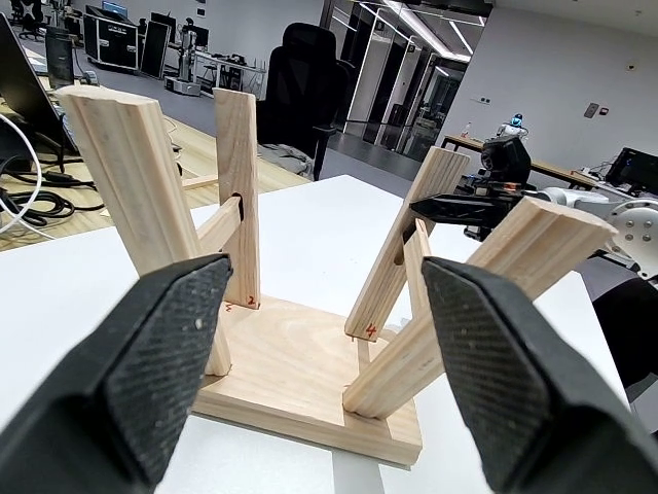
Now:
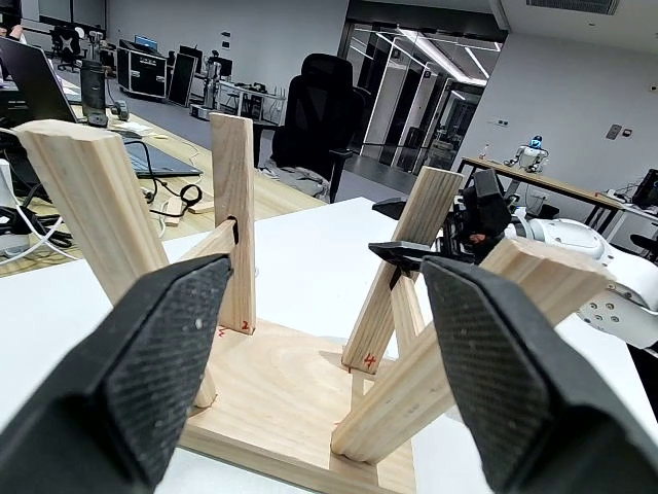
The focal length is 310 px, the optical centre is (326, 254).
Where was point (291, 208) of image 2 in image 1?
[275, 186]
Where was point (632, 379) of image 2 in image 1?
[599, 345]
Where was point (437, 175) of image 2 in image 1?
moved
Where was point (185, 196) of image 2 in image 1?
hidden
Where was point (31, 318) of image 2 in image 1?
[12, 298]
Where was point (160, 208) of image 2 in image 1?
hidden
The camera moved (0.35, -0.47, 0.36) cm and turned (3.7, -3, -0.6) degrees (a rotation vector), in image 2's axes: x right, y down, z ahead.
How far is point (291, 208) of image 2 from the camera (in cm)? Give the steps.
Same point in image 1: (275, 186)
Lens distortion: small
With the camera's turn undone = (275, 186) rotated by (-3.7, 3, 0.6) degrees = (293, 207)
Disparity in x = 293 - 291 = 2 px, too small to triangulate
Depth: about 78.4 cm
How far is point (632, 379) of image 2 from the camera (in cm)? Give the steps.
Same point in image 1: (599, 345)
Lens distortion: small
With the camera's turn undone = (599, 345) rotated by (-3.7, 3, 0.6) degrees = (635, 376)
Disparity in x = 635 - 632 = 3 px, too small to triangulate
Depth: about 44.3 cm
